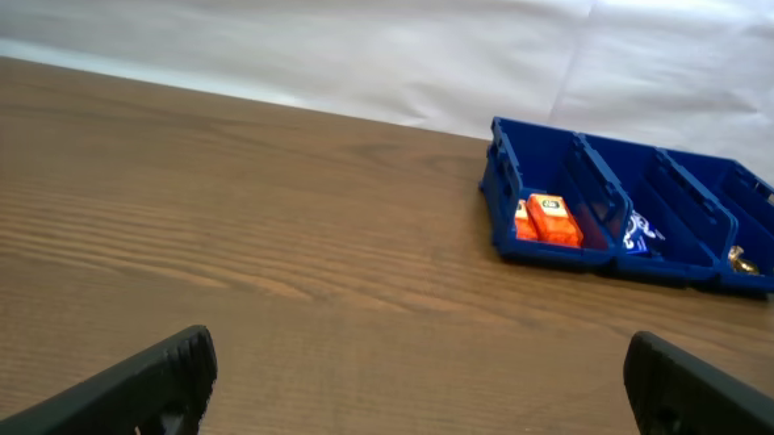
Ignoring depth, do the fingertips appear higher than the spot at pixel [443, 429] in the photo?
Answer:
Yes.
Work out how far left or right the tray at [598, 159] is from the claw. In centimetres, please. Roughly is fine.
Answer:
I'd say 16 cm to the right.
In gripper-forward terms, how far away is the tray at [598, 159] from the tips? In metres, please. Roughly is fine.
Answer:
0.33 m more.
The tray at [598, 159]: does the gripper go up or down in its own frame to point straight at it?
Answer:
The gripper should go down.
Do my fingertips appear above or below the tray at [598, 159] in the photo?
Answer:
The fingertips appear below the tray at [598, 159] in the photo.
